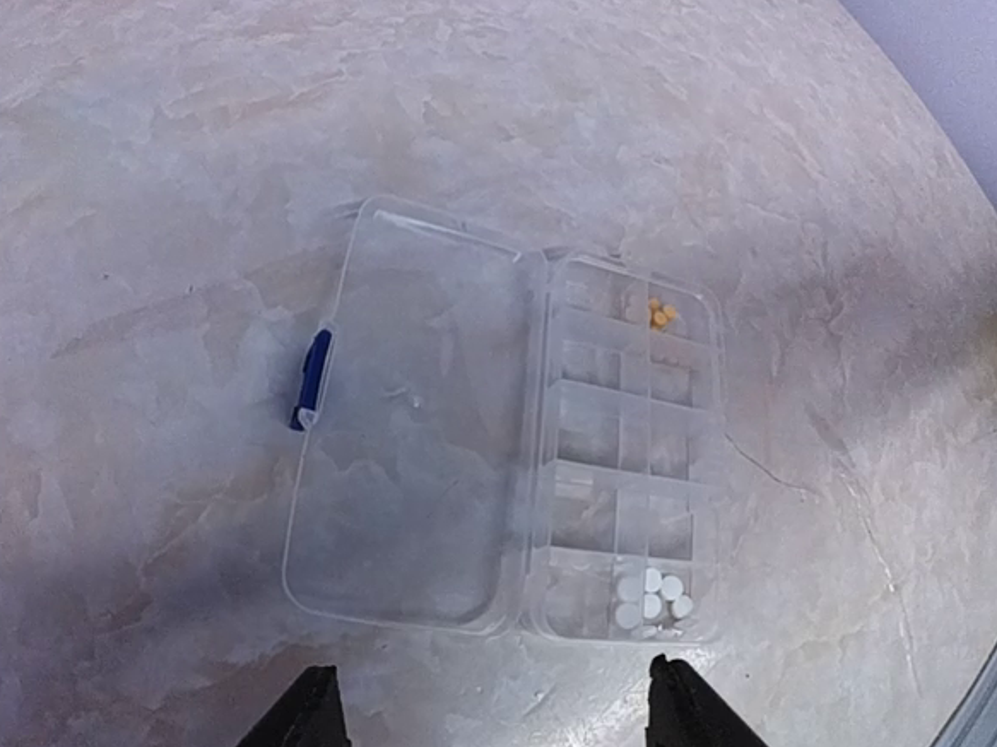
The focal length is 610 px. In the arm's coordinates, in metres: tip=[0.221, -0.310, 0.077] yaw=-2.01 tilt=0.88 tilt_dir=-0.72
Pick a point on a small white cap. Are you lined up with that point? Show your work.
Small white cap: at (671, 585)
Where the gripper would land if lowered vertically: (416, 665)
Error right in the picture ≈ 0.085 m
Error up in the picture ≈ 0.021 m
Picture right, in the arm's axes = (cos(yaw), sin(yaw)) = (cos(-2.01), sin(-2.01)) = (-0.425, -0.905)
Picture up, in the arm's axes = (-sin(yaw), cos(yaw)) = (0.905, -0.425)
Move = error right × picture right + error up × picture up = 0.085 × (-0.425, -0.905) + 0.021 × (0.905, -0.425) = (-0.017, -0.086) m
Goal = tip + move = (0.221, -0.310) + (-0.017, -0.086) = (0.204, -0.396) m
Distance to move = √((-0.017)² + (-0.086)²) = 0.088 m
Lined up (within 0.02 m)? 0.088 ≥ 0.02, so no
